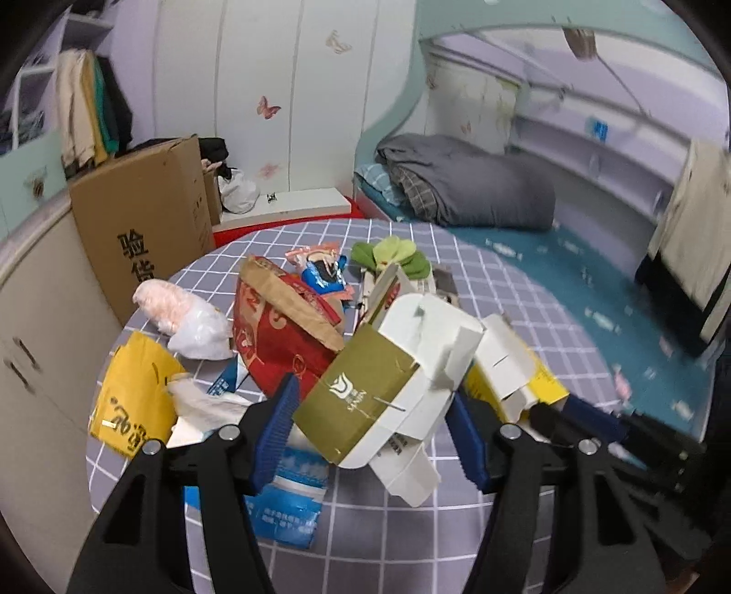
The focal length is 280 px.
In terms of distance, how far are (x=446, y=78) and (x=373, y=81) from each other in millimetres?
454

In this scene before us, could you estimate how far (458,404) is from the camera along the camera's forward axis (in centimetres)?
8.9

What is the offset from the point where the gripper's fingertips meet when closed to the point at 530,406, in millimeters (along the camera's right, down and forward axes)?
(94, 24, 5)

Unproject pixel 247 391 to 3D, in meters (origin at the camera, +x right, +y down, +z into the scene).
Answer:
(-0.094, 0.067, 0.199)

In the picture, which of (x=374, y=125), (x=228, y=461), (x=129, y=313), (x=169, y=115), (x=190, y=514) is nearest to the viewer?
(x=228, y=461)

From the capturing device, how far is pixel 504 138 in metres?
1.557

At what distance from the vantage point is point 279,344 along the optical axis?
18.6 cm

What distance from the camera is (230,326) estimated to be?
0.221 meters

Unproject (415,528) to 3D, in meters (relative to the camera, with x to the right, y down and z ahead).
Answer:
(0.030, 0.138, 0.132)

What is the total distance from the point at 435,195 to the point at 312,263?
88.5 cm

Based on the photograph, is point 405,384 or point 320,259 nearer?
point 405,384

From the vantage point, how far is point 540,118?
49.36 inches

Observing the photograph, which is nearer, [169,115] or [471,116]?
[169,115]

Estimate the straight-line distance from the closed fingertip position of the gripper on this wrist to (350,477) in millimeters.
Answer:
82

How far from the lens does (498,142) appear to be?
156.6cm

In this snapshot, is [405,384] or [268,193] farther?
[268,193]

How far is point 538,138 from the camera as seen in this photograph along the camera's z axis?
1327mm

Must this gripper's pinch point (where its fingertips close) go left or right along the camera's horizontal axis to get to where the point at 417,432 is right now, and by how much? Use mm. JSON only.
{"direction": "right", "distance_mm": 18}

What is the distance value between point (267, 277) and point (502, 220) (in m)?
1.216

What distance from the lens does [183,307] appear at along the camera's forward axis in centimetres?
20.8

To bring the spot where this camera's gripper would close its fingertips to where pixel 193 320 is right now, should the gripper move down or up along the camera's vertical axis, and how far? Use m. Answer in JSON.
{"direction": "up", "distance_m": 0.022}

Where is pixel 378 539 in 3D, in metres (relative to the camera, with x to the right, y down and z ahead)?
(0.007, 0.141, 0.126)

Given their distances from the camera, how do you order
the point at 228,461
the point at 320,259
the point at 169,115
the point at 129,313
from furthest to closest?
the point at 169,115 → the point at 129,313 → the point at 320,259 → the point at 228,461

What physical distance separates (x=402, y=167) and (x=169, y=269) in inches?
40.13

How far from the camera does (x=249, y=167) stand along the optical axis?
124.6 cm

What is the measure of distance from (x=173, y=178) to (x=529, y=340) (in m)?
0.887

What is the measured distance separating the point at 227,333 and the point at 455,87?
5.874 feet
